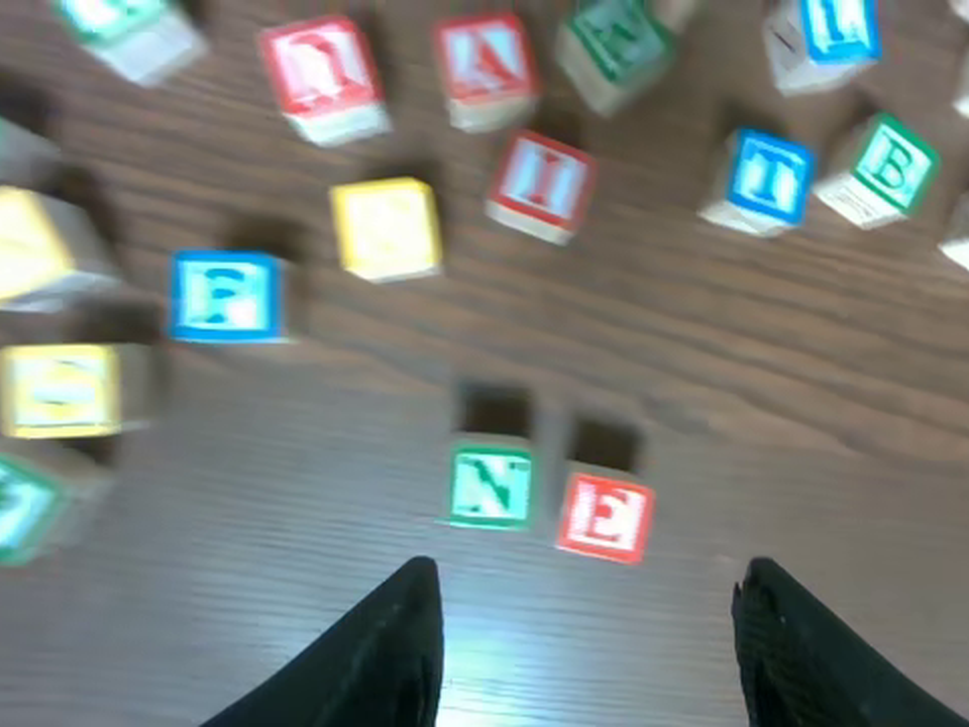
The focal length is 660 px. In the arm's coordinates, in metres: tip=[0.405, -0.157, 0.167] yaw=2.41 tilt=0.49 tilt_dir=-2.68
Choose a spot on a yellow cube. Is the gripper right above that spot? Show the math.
Yellow cube: pixel (21, 253)
Spot straight below the gripper: (502, 456)
Offset right in the image: about -0.155 m
Offset up in the image: about 0.068 m
Image right, in the arm's axes = (cos(yaw), sin(yaw)) = (cos(2.41), sin(2.41)) = (-0.744, 0.668)
Image up, in the arm's axes = (-sin(yaw), cos(yaw)) = (-0.668, -0.744)
Move = offset right * image right + offset up * image up = -0.155 * (-0.744, 0.668) + 0.068 * (-0.668, -0.744) = (0.070, -0.154) m
Target = tip + move = (0.405, -0.157) + (0.070, -0.154) = (0.475, -0.311) m
Distance to move = sqrt(0.070^2 + (-0.154)^2) = 0.169 m
Lined up (within 0.02 m)? 0.169 >= 0.02, so no
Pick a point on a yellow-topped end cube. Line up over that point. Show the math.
Yellow-topped end cube: pixel (384, 211)
Spot straight below the gripper: (502, 456)
Offset right in the image: about -0.041 m
Offset up in the image: about 0.086 m
Image right, in the arm's axes = (cos(yaw), sin(yaw)) = (cos(2.41), sin(2.41)) = (-0.744, 0.668)
Image up, in the arm's axes = (-sin(yaw), cos(yaw)) = (-0.668, -0.744)
Move = offset right * image right + offset up * image up = -0.041 * (-0.744, 0.668) + 0.086 * (-0.668, -0.744) = (-0.027, -0.091) m
Target = tip + move = (0.405, -0.157) + (-0.027, -0.091) = (0.378, -0.248) m
Distance to move = sqrt((-0.027)^2 + (-0.091)^2) = 0.095 m
Lined up already (within 0.02 m)? 0.095 >= 0.02, so no
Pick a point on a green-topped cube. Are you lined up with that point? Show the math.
Green-topped cube: pixel (883, 170)
Spot straight below the gripper: (502, 456)
Offset right in the image: about 0.149 m
Offset up in the image: about 0.112 m
Image right, in the arm's axes = (cos(yaw), sin(yaw)) = (cos(2.41), sin(2.41)) = (-0.744, 0.668)
Image up, in the arm's axes = (-sin(yaw), cos(yaw)) = (-0.668, -0.744)
Move = offset right * image right + offset up * image up = 0.149 * (-0.744, 0.668) + 0.112 * (-0.668, -0.744) = (-0.186, 0.016) m
Target = tip + move = (0.405, -0.157) + (-0.186, 0.016) = (0.219, -0.141) m
Distance to move = sqrt((-0.186)^2 + 0.016^2) = 0.187 m
Lined up (within 0.02 m)? 0.187 >= 0.02, so no
